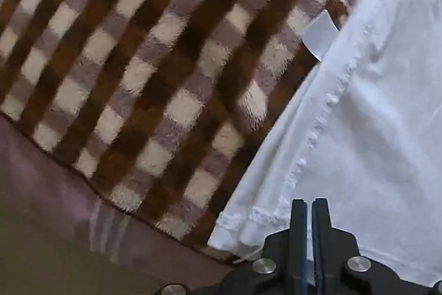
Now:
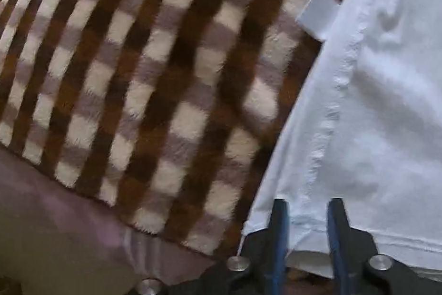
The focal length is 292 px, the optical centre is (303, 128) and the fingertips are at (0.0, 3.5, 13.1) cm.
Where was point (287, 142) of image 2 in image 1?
[275, 145]
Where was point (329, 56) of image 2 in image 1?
[326, 75]
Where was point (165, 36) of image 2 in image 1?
[175, 21]
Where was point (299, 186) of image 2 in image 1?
[281, 187]
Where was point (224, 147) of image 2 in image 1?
[212, 139]
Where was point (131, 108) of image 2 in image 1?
[128, 84]
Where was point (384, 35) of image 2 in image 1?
[370, 65]
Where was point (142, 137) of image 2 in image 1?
[135, 115]
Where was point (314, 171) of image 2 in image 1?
[295, 175]
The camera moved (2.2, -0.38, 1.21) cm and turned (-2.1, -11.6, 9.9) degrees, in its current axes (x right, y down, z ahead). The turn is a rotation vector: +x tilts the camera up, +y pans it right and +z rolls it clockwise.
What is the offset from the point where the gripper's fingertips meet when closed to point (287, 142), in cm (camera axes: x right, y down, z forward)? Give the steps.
Match in image 1: (275, 145)
Lens distortion: small
Corrected for the turn = (275, 145) rotated by (2.1, 11.6, -9.9) degrees = (336, 134)
Shift in x = 336 - 287 = 49 px
Pixels from centre = 336 - 303 = 33 px
Depth = (focal length × move right - pixels from centre × move ahead) / shift = (292 × 2.2 - 33 × 1.21) / 49 = (642.4 - 39.93) / 49 = 602.47 / 49 = 12.3 cm
Right of the camera = (x - centre x) × depth / focal length = (287 - 303) × 12.3 / 292 = -0.7 cm
Down from the camera = (y - centre y) × depth / focal length = (142 - 128) × 12.3 / 292 = 0.6 cm
Offset = (right, down, depth) - fingertips = (-0.7, 0.6, 12.3) - (0.0, 3.5, 13.1) = (-0.7, -2.9, -0.8) cm
Between the fingers? no
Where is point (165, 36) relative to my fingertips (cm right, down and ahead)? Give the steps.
Match in image 1: (175, 21)
Lens distortion: large, but it has little effect on this depth
Corrected for the turn = (175, 21) rotated by (2.1, 11.6, -9.9) degrees = (223, 34)
Shift in x = 223 - 165 = 58 px
Pixels from centre = 223 - 303 = -80 px
Depth = (focal length × move right - pixels from centre × move ahead) / shift = (292 × 2.2 - (-80) × 1.21) / 58 = (642.4 - (-96.8)) / 58 = 739.2 / 58 = 12.7 cm
Right of the camera ≈ -6.8 cm
Down from the camera ≈ -4.5 cm
Offset = (right, down, depth) - fingertips = (-6.8, -4.5, 12.7) - (0.0, 3.5, 13.1) = (-6.8, -8.0, -0.4) cm
Between the fingers? no
